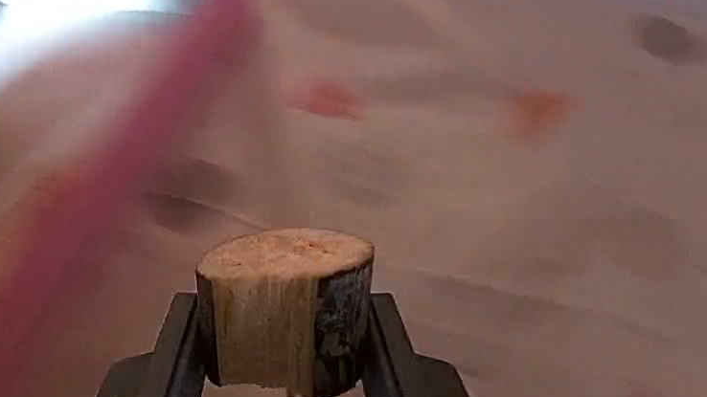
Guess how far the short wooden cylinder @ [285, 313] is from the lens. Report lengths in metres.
0.10 metres
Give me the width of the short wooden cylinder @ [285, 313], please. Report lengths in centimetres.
3 centimetres
